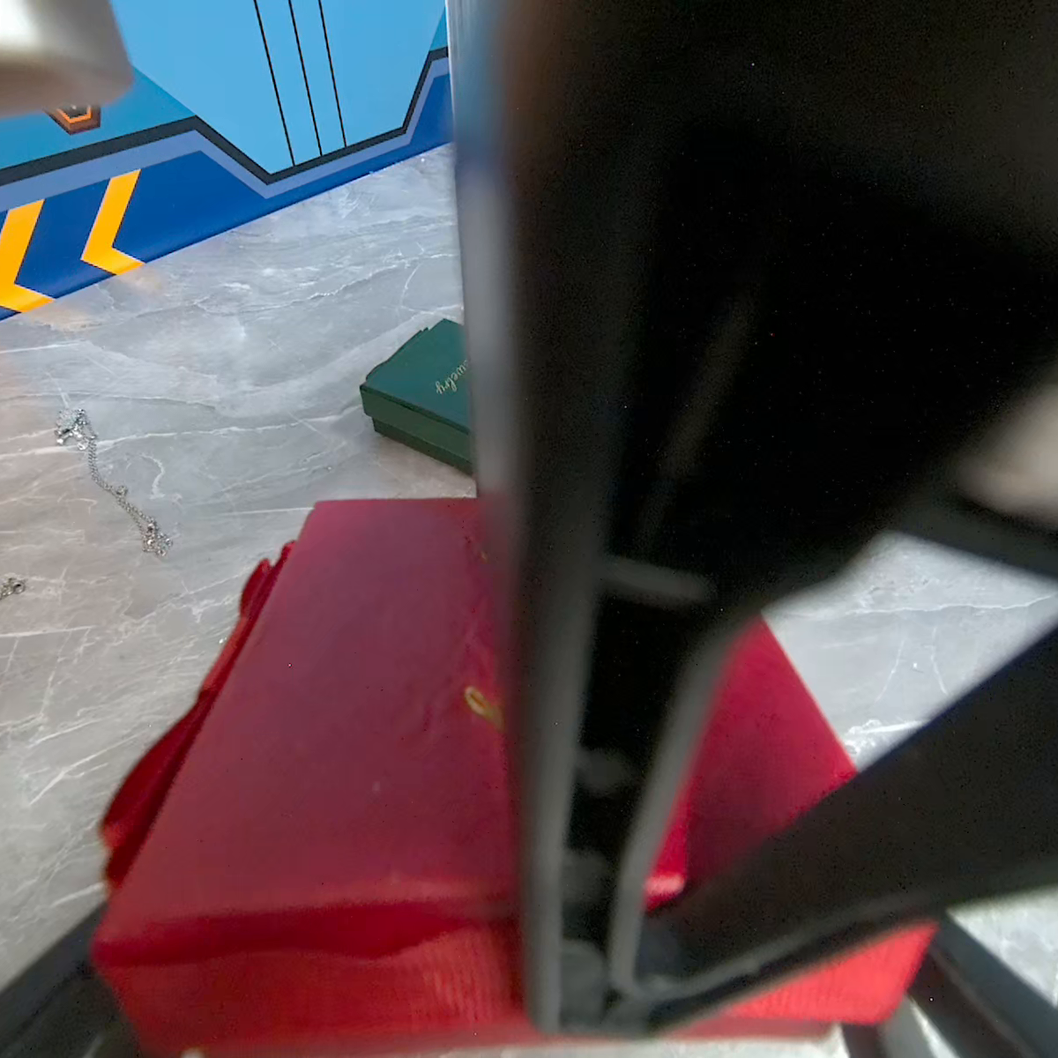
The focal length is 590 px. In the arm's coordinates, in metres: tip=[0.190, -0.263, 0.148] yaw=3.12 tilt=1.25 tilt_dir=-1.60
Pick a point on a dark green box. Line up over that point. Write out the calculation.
Dark green box: at (414, 398)
Going straight down, the gripper lands at: (508, 1003)
Gap right in the picture: about -0.057 m
Gap up in the picture: about 0.255 m
Picture right, in the arm's axes = (cos(yaw), sin(yaw)) = (cos(3.12), sin(3.12)) = (-1.000, 0.022)
Picture up, in the arm's axes = (-sin(yaw), cos(yaw)) = (-0.022, -1.000)
Move = gap right * picture right + gap up * picture up = -0.057 * (-1.000, 0.022) + 0.255 * (-0.022, -1.000) = (0.051, -0.256) m
Target = tip + move = (0.190, -0.263) + (0.051, -0.256) = (0.241, -0.519) m
Distance to move = sqrt(0.051^2 + (-0.256)^2) = 0.261 m
Lined up already (within 0.02 m)? 0.261 >= 0.02, so no
